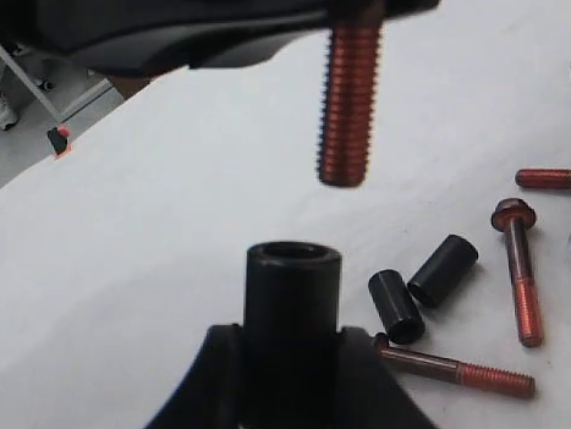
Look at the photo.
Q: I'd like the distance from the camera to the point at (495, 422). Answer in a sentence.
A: The z-distance from the camera to the point at (495, 422) is 9.4 inches.
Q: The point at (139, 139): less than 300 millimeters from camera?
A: no
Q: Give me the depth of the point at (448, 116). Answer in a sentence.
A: From the lens, the point at (448, 116) is about 15.3 inches away.
